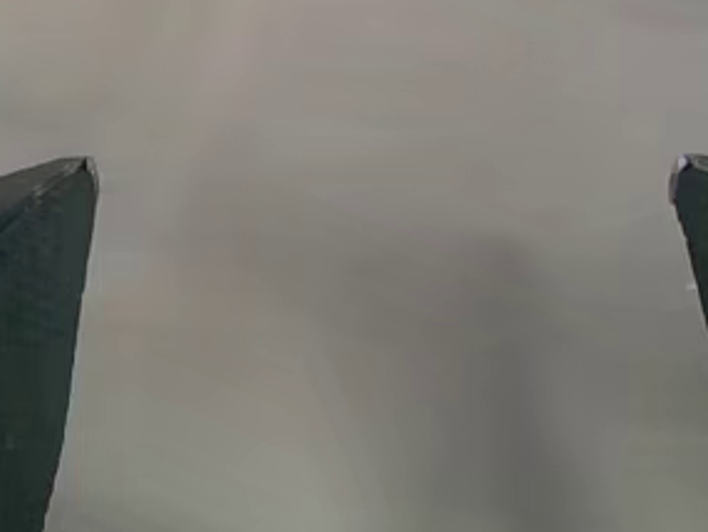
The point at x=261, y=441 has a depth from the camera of 11.4 cm.
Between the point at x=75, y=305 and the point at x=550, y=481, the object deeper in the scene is the point at x=550, y=481.
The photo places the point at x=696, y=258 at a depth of 10.0 cm.
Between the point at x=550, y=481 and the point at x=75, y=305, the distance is 5.9 cm.
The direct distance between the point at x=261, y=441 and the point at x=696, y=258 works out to 5.1 cm.
